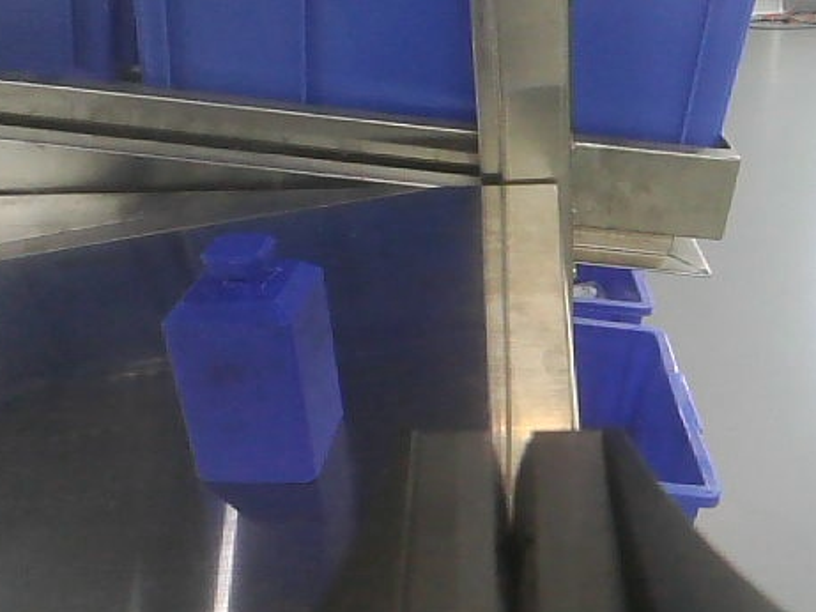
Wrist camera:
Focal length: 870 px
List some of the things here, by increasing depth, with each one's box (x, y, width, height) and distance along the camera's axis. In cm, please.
1. blue plastic bottle: [163, 233, 180, 250]; 30.1 cm
2. blue plastic bin: [574, 318, 146, 198]; 115.1 cm

